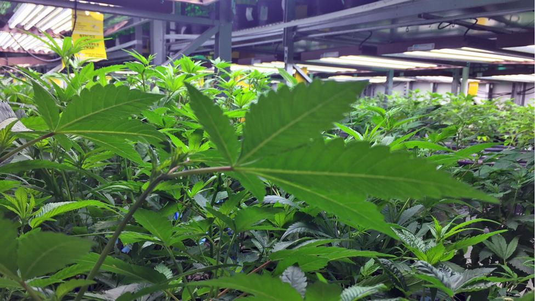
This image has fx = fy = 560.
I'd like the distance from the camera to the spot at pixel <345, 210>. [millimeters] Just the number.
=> 324
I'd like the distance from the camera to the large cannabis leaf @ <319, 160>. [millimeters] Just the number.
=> 317
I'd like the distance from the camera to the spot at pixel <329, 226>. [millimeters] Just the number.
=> 386
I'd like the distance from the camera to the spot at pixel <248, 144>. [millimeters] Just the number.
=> 319
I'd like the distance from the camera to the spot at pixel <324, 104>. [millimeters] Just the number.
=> 313
